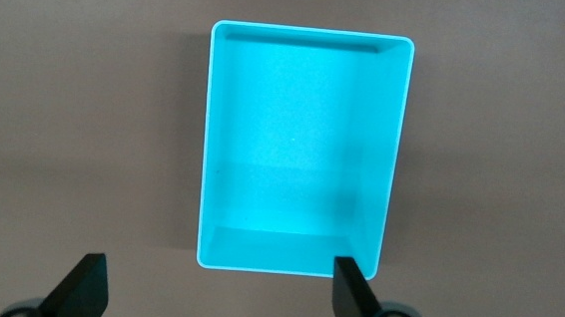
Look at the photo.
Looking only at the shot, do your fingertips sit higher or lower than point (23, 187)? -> In the shot, the fingertips appear lower than point (23, 187).
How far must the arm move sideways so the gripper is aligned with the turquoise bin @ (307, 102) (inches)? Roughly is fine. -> 4 inches right.
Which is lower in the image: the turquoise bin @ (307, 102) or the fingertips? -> The fingertips are lower in the image.
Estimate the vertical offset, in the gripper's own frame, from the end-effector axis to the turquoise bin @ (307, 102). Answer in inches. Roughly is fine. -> Go 2 inches up.
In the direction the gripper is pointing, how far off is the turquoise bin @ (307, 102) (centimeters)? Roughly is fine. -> 41 centimeters more.
